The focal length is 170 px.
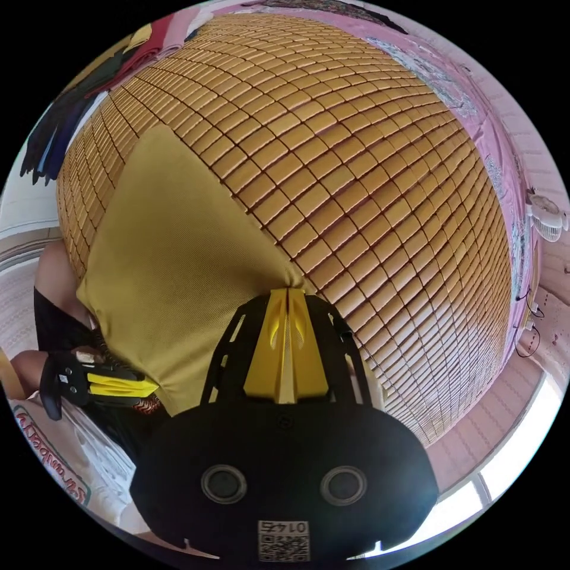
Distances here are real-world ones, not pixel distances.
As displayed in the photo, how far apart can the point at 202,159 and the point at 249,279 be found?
5.93 inches

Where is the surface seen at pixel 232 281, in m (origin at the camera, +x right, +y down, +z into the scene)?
(-0.049, -0.007, 0.154)

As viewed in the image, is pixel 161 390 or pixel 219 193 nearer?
pixel 219 193

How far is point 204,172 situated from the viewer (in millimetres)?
133

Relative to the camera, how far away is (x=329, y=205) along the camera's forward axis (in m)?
0.154

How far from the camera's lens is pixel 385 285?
17.2 centimetres

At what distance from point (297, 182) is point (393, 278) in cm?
15.1

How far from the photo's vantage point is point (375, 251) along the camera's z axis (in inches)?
6.46

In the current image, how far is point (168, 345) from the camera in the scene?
0.173 m

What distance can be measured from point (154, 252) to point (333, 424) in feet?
0.687

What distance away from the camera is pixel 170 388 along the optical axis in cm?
19.0

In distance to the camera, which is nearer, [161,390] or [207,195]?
[207,195]

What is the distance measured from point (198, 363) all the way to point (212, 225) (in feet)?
0.522

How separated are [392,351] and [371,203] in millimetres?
187

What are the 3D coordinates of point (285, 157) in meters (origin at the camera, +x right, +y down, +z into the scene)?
(0.001, -0.138, 0.144)

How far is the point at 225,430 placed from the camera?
40 mm

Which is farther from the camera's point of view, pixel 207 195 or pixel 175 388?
pixel 175 388

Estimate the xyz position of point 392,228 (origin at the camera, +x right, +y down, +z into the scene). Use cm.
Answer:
(12.4, -6.8, 16.0)

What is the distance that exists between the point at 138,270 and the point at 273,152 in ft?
0.667

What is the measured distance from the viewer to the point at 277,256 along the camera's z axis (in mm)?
151

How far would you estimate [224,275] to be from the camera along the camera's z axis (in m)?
0.153
